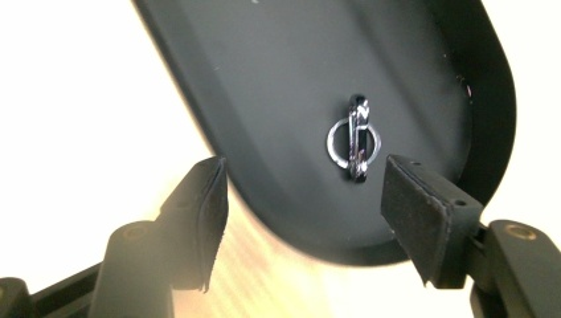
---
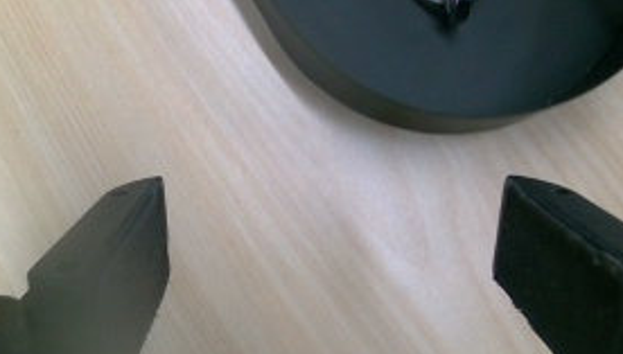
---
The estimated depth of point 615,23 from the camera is 194 mm.
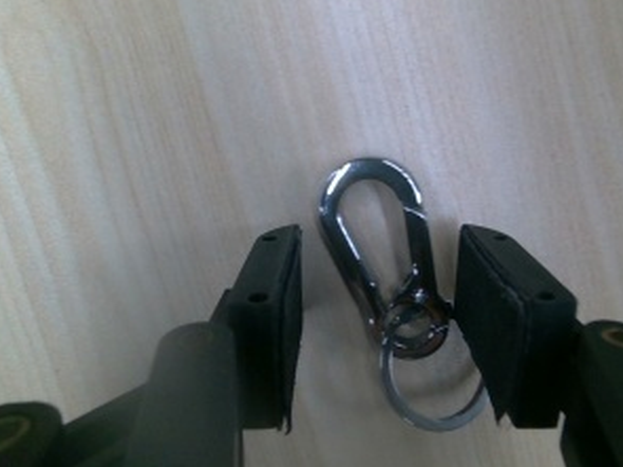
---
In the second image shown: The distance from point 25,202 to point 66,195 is 15 mm.
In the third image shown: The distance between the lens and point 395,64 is 105 mm.
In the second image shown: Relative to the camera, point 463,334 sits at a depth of 181 mm.
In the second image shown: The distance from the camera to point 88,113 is 180 mm.
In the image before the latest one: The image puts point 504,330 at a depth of 182 mm.
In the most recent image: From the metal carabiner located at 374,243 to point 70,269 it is 73 mm.
